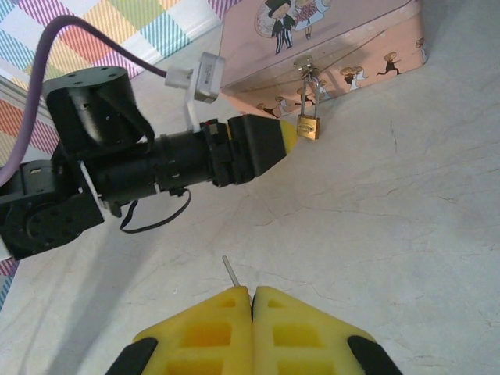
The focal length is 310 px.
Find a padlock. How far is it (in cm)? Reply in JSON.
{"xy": [308, 124], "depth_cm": 37.4}
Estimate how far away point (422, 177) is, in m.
0.30
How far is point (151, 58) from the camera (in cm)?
74.3
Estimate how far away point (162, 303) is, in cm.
41.1
